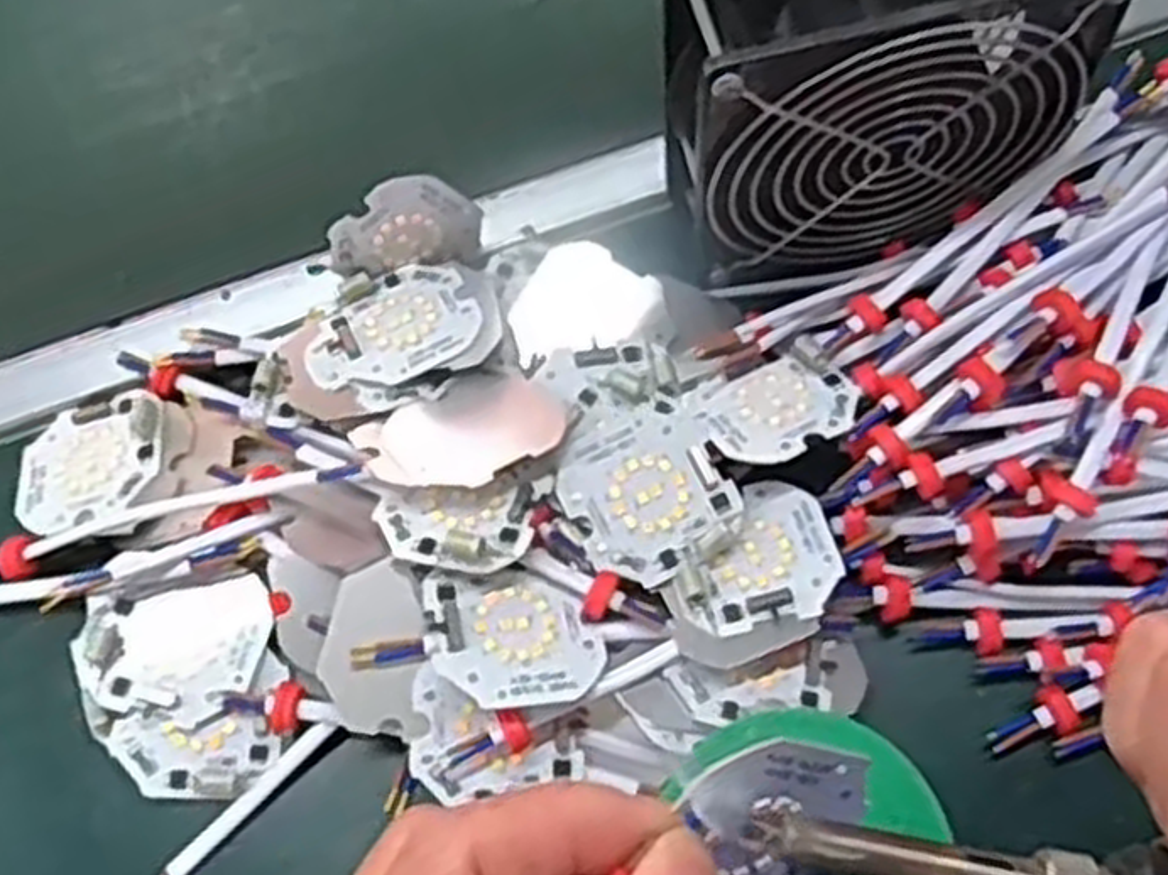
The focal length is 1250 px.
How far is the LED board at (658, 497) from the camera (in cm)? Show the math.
Edge pixels: (595, 409), (703, 553)
Real size ~ 5.2 cm
Apparent size = sqrt((703 - 595)**2 + (553 - 409)**2) = 180 px
Depth = focal length * real size / apparent size = 1250 * 5.2 / 180 = 36.1 cm
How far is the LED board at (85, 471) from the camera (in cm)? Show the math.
Edge pixels: (15, 490), (170, 438)
Real size ~ 5.1 cm
Apparent size = sqrt((170 - 15)**2 + (490 - 438)**2) = 163 px
Depth = focal length * real size / apparent size = 1250 * 5.1 / 163 = 39.1 cm
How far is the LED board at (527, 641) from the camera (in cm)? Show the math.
Edge pixels: (426, 645), (607, 646)
Real size ~ 5.0 cm
Apparent size = sqrt((607 - 426)**2 + (646 - 645)**2) = 181 px
Depth = focal length * real size / apparent size = 1250 * 5.0 / 181 = 34.5 cm
